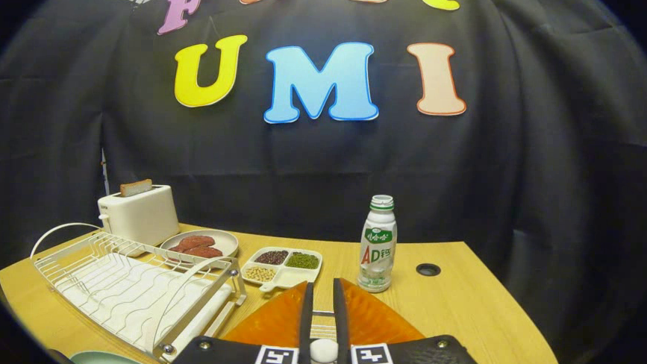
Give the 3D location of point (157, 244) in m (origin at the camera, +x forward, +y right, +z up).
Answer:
(0.515, -0.438, -0.184)

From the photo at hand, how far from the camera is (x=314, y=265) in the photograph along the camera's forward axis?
1.568ft

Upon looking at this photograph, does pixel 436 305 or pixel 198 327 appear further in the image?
pixel 436 305

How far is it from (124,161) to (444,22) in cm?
141.2

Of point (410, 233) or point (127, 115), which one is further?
point (127, 115)

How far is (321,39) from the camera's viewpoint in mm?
658

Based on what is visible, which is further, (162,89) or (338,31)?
(162,89)

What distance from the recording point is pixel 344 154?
2.312 ft

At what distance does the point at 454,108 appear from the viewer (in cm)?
63.7

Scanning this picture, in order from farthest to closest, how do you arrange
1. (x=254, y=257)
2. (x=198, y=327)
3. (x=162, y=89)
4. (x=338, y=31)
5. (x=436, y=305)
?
1. (x=162, y=89)
2. (x=338, y=31)
3. (x=254, y=257)
4. (x=436, y=305)
5. (x=198, y=327)

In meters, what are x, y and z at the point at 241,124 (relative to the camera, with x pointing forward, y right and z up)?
(0.730, -0.261, 0.209)

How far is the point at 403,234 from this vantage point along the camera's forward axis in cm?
71.5

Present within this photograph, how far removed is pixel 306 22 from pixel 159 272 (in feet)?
2.98

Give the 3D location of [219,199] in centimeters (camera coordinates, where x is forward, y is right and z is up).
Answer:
(77.5, -35.1, -6.7)

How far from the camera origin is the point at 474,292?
0.35 meters

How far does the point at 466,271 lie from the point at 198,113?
94.8 cm

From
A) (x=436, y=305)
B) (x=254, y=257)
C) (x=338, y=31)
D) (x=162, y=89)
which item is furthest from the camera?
(x=162, y=89)

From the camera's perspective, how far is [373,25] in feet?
2.07

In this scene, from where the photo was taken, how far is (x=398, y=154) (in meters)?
0.68

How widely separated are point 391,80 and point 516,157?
47.9cm

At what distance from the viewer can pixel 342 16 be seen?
2.088 feet

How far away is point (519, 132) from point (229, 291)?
0.89 m

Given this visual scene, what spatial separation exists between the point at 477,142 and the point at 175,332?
2.777 feet
